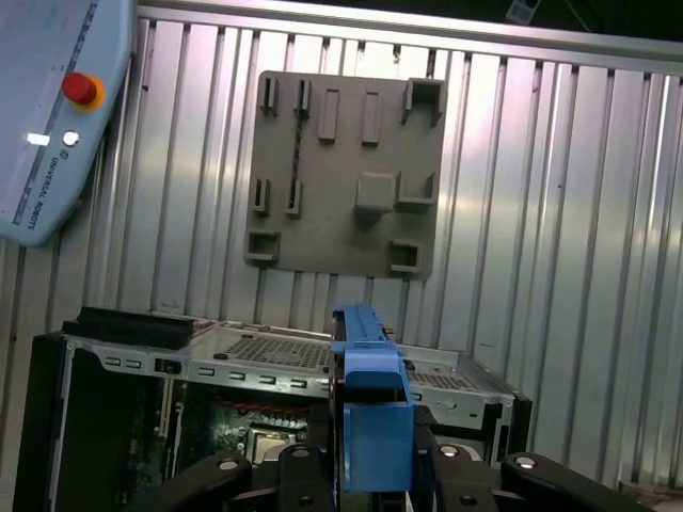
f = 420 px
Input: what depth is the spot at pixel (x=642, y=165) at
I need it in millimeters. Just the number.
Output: 464
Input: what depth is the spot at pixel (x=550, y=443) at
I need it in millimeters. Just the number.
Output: 464
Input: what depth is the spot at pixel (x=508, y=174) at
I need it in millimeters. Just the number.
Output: 468
